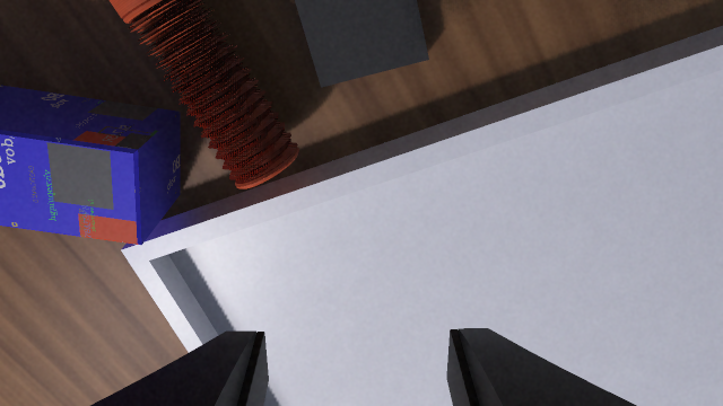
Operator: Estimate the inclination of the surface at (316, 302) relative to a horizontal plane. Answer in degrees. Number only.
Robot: 0
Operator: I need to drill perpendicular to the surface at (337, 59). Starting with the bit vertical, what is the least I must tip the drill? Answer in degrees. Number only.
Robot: 0
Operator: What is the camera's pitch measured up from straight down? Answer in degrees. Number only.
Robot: 26
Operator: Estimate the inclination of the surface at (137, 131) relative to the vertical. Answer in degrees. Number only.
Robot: 0
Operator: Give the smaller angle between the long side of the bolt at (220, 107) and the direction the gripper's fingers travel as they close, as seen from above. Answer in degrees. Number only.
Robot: 63
